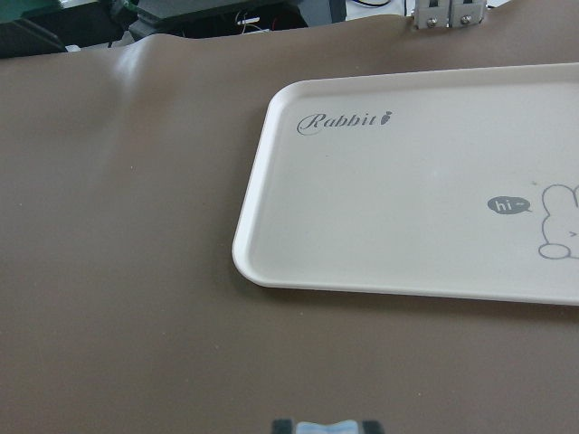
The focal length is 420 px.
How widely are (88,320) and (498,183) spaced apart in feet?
1.11

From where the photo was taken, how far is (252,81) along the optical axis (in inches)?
17.94

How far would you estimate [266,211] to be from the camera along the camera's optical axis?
1.160 feet

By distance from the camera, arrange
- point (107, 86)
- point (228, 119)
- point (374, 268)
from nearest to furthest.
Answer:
1. point (374, 268)
2. point (228, 119)
3. point (107, 86)

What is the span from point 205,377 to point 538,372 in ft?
0.69

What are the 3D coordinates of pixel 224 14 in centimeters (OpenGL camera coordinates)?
(-8.3, 25.6, -53.0)

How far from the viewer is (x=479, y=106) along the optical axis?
0.37 metres

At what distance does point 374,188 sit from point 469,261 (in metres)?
0.09

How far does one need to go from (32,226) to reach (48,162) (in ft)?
0.28

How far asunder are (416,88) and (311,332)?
0.820 ft

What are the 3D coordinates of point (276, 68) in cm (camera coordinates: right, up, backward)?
(-1.6, 16.2, -46.0)

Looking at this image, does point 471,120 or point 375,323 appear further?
point 471,120

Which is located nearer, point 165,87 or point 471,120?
point 471,120

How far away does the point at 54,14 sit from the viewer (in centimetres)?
75.4

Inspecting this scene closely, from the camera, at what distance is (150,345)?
0.31 m

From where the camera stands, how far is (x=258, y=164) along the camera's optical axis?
37.3 centimetres

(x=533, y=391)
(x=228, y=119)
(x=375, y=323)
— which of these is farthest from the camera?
(x=228, y=119)

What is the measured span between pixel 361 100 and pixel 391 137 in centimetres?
5.7

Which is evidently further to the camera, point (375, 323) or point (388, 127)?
point (388, 127)

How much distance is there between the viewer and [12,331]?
34.2cm

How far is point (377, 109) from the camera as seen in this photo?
1.282ft

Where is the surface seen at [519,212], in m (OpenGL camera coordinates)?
(0.166, 0.002, -0.304)

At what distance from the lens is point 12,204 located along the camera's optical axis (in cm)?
42.9
